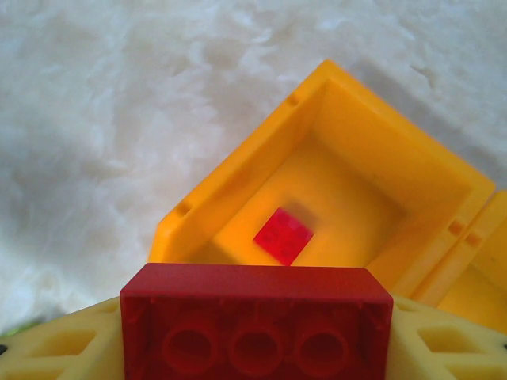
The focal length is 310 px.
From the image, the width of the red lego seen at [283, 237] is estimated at 0.030 m.
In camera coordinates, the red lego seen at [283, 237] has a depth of 0.219 m.
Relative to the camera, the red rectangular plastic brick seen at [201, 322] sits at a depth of 0.069 m.
